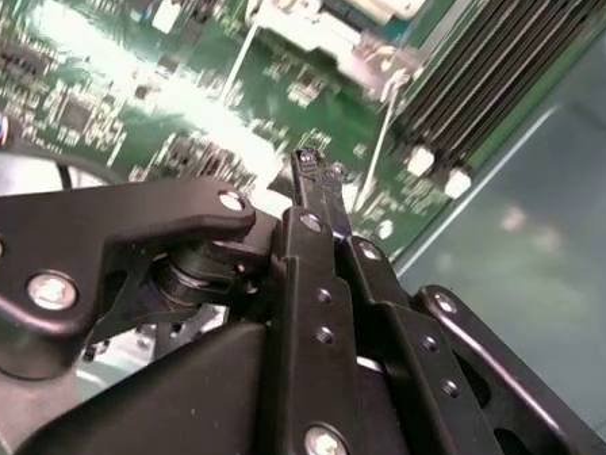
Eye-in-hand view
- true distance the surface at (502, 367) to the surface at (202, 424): 0.070 m
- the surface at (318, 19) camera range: 0.198 m
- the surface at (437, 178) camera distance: 0.226 m
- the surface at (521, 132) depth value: 0.233 m
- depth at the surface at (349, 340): 0.089 m
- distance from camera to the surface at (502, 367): 0.113 m
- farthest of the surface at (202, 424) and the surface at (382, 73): the surface at (382, 73)
